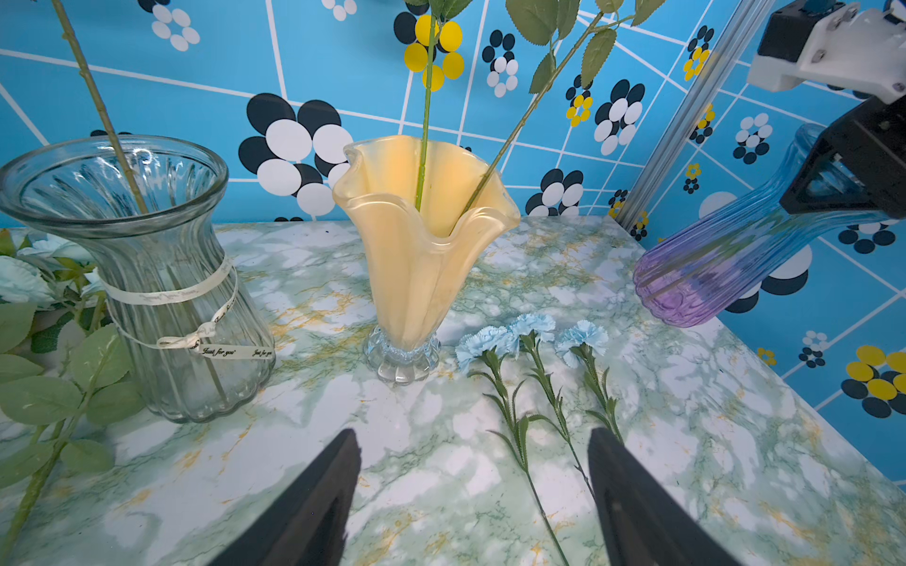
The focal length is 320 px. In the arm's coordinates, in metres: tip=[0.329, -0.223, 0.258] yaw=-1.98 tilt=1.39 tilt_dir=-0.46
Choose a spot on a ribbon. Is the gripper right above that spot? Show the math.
Ribbon: at (151, 297)
Going straight down, the gripper lands: below the image
Offset right in the image ~ -0.189 m
Offset up in the image ~ 0.108 m
Image right, in the arm's axes = (cos(yaw), sin(yaw)) = (cos(-1.98), sin(-1.98)) = (-0.398, -0.917)
Image up, in the arm's axes = (-sin(yaw), cos(yaw)) = (0.917, -0.398)
Move = offset right * image right + offset up * image up = -0.189 * (-0.398, -0.917) + 0.108 * (0.917, -0.398) = (0.174, 0.130) m
Target = tip + move = (0.329, -0.223) + (0.174, 0.130) = (0.503, -0.093) m
Length of the move = sqrt(0.174**2 + 0.130**2) = 0.217 m
Lined up (within 0.02 m)? 0.217 >= 0.02, so no
